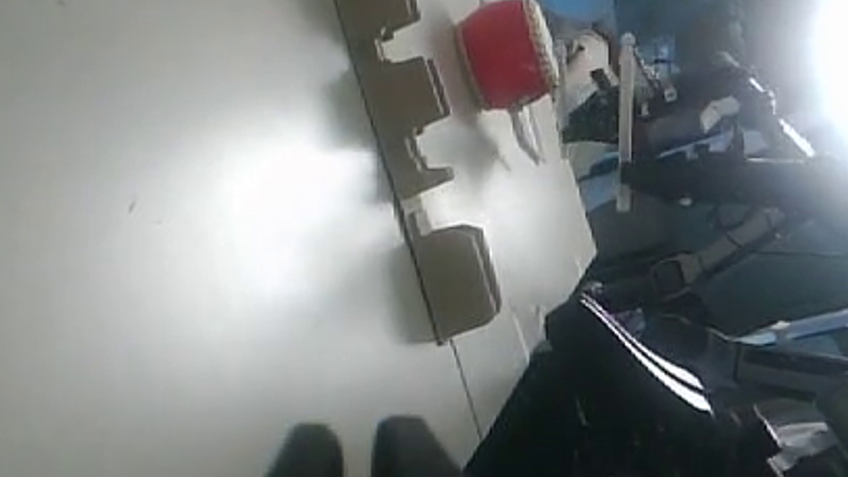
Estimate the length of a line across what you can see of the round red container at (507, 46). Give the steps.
Actual span ≈ 14.3 cm
Edges: (491, 0), (526, 106)
Apparent span = sqrt((526 - 491)^2 + (106 - 0)^2) = 112 px
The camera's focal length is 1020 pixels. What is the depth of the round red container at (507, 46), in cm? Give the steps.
Distance = focal length * actual span / apparent span = 1020 * 14.3 / 112 = 130.2 cm
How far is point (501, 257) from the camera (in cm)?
117.0
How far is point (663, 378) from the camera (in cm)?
45.8
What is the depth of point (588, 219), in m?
2.171
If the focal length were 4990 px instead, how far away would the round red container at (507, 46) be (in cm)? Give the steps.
Distance = focal length * actual span / apparent span = 4990 * 14.3 / 112 = 637.1 cm
